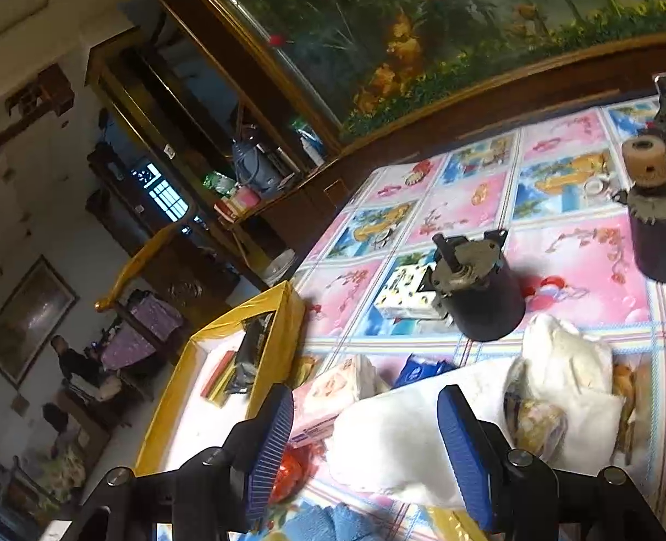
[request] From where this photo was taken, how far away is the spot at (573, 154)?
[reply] Its depth is about 33.4 centimetres.
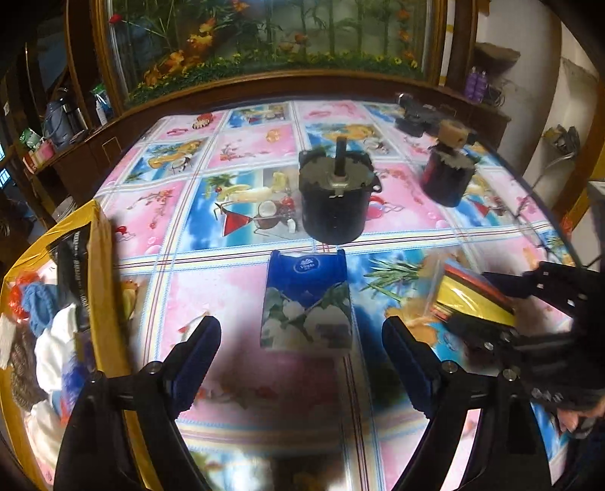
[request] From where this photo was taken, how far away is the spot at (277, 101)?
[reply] Its depth is about 48.0 centimetres.
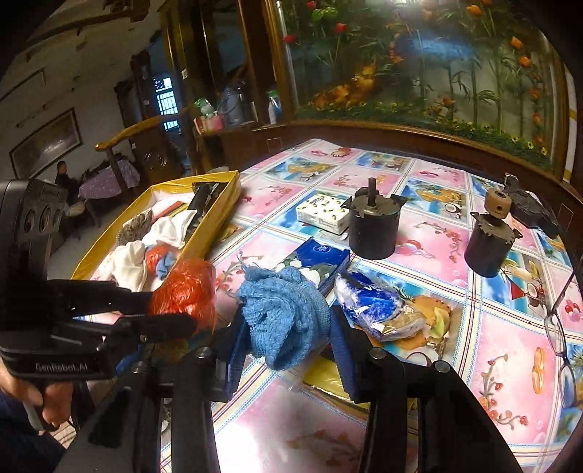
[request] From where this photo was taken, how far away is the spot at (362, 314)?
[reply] Its depth is about 16.1 centimetres.
